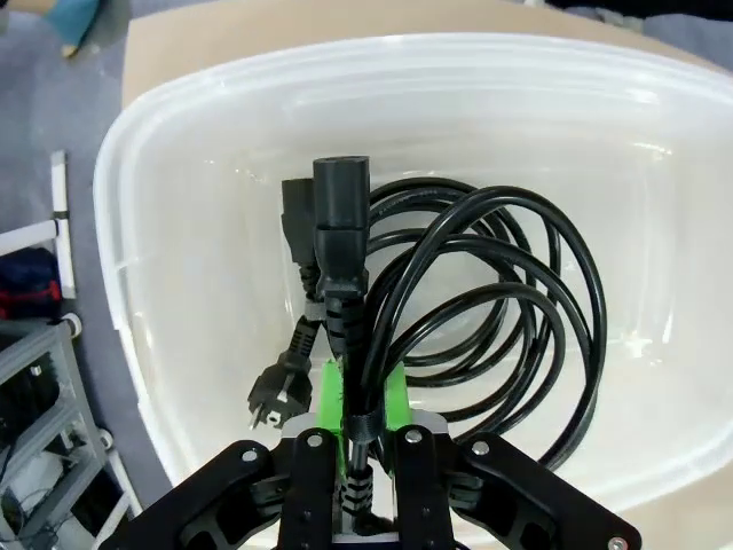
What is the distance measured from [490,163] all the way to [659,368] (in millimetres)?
192

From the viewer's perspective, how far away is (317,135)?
0.210 metres

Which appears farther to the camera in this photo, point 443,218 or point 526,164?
point 526,164

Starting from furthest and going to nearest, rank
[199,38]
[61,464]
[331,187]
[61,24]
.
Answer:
[61,464]
[61,24]
[199,38]
[331,187]

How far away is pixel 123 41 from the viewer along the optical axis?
38.76 inches

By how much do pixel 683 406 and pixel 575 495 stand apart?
0.206m

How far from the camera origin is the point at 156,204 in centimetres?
16.1

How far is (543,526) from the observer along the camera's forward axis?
0.079 meters

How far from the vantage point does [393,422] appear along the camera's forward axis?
11.7cm

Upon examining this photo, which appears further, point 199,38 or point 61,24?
point 61,24

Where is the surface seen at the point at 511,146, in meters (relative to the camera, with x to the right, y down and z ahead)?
(0.084, -0.078, 0.220)

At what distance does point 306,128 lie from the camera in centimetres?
19.9

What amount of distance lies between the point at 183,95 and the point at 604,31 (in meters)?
0.258

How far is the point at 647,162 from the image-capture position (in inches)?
8.66

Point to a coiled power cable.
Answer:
[504,288]

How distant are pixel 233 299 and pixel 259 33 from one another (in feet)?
0.536

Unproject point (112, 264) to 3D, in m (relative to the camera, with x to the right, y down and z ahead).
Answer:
(-0.098, -0.007, 0.141)

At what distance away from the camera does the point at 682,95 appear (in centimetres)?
13.2
